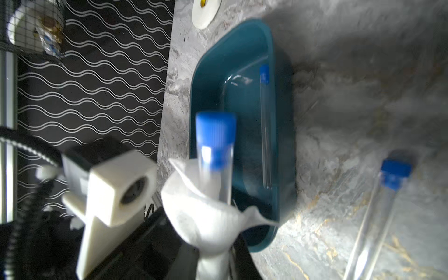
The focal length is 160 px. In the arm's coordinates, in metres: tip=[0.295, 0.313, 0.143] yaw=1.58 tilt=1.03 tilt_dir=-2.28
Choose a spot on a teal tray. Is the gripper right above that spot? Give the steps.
Teal tray: pixel (242, 60)
Where the gripper would land: (311, 196)
Offset right in the image ≈ -0.077 m
Offset up in the image ≈ 0.182 m
Image right, in the arm's axes = (cos(yaw), sin(yaw)) = (cos(1.58), sin(1.58)) = (-0.009, 1.000)
Image up, in the arm's axes = (-sin(yaw), cos(yaw)) = (-1.000, -0.009)
Move = offset right × image right + offset up × image up = -0.077 × (-0.009, 1.000) + 0.182 × (-1.000, -0.009) = (-0.181, -0.079) m
Goal = tip + move = (0.295, 0.313) + (-0.181, -0.079) = (0.114, 0.234) m
Length of the move = √((-0.181)² + (-0.079)²) = 0.197 m
Lined up (within 0.02 m)? 0.197 ≥ 0.02, so no
